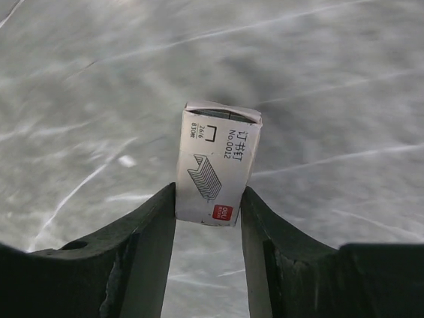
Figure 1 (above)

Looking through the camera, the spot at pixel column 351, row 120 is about 14.4 cm away.
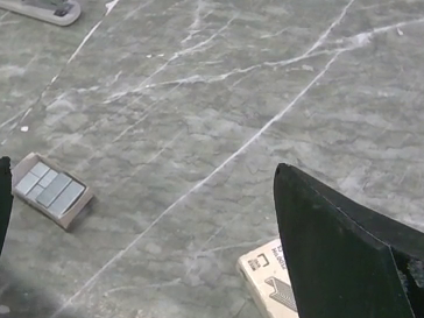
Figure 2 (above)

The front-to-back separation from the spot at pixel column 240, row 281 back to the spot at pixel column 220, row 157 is 4.9 cm.
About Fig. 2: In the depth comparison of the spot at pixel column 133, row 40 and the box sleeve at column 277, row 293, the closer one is the box sleeve at column 277, row 293.
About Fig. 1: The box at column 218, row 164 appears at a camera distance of 12.6 cm.
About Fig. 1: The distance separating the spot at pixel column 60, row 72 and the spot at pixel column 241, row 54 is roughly 8.7 cm.
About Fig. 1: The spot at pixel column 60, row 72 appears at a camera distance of 14.3 cm.
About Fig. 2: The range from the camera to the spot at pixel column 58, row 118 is 35.8 cm.
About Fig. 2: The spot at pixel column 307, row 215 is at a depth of 12.1 cm.
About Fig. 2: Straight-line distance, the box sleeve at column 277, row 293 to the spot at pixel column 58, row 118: 21.5 cm.
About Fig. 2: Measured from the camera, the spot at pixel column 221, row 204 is 30.6 cm away.
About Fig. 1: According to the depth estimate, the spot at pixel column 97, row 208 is 18.4 cm from the camera.
